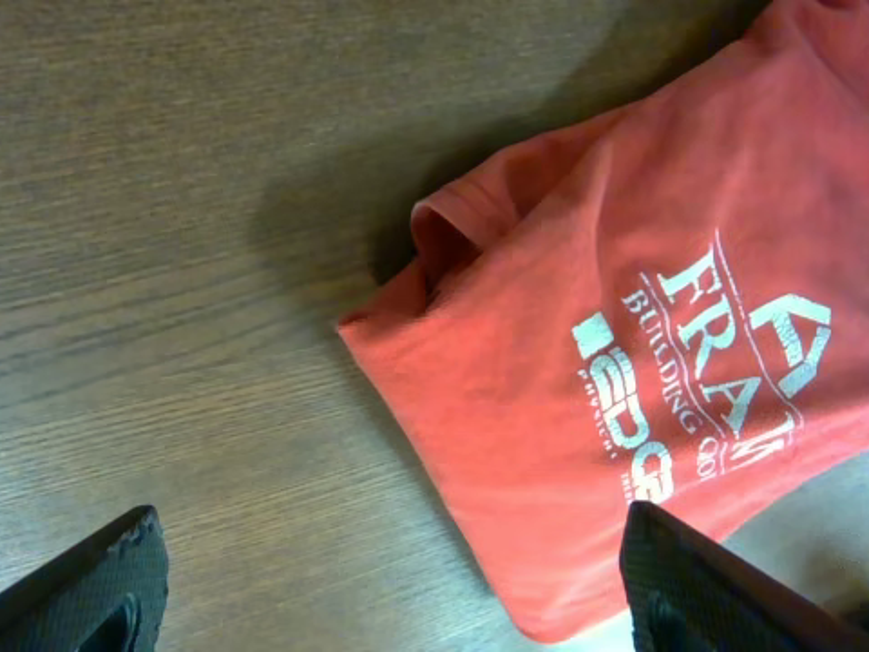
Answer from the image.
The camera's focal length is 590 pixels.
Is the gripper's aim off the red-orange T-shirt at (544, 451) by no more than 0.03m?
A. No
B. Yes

A

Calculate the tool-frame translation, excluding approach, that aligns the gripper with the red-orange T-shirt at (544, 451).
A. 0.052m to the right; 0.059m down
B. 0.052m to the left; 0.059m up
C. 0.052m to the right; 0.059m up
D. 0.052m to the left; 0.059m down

A

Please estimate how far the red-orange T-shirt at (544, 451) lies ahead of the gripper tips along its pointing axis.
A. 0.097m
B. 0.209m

A

